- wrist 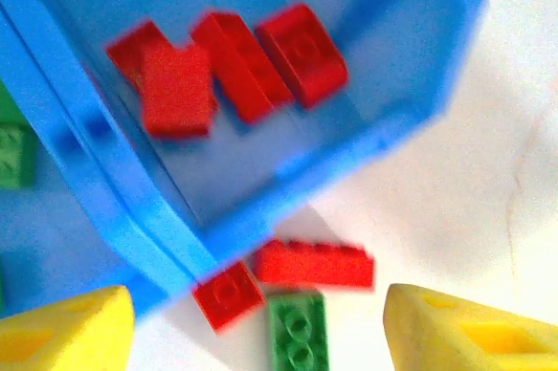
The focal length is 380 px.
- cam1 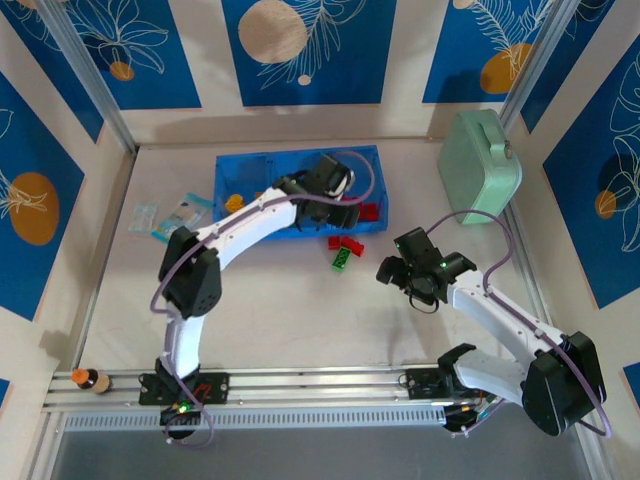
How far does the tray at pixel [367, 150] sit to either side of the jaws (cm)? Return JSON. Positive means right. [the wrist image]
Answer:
{"right_cm": 5.5}
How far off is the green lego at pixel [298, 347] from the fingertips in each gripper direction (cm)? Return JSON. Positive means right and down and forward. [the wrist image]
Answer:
{"right_cm": 2.3, "down_cm": 10.6, "forward_cm": 7.2}
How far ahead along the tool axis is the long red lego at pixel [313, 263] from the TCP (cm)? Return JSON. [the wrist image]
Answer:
{"estimate_cm": 9.0}
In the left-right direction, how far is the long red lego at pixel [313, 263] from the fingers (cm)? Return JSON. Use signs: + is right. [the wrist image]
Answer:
{"right_cm": 3.1}
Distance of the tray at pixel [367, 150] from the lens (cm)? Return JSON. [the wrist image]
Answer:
{"estimate_cm": 18.8}
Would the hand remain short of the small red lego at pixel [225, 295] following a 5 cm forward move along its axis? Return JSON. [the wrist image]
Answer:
{"estimate": true}
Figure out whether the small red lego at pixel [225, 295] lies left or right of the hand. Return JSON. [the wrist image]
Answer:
{"estimate": "left"}
